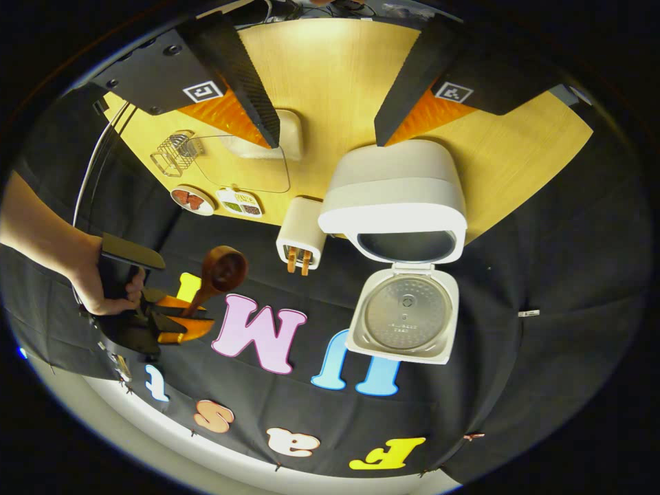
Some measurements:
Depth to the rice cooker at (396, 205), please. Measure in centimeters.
27.3

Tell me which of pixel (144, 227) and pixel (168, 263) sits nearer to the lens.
pixel (144, 227)

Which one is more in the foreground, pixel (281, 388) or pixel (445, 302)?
pixel (445, 302)

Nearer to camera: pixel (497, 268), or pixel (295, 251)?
pixel (295, 251)

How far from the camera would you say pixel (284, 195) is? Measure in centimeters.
64.0

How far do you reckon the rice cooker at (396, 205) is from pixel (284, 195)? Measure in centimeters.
44.6

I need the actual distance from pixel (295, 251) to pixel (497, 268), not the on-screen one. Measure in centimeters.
84.4

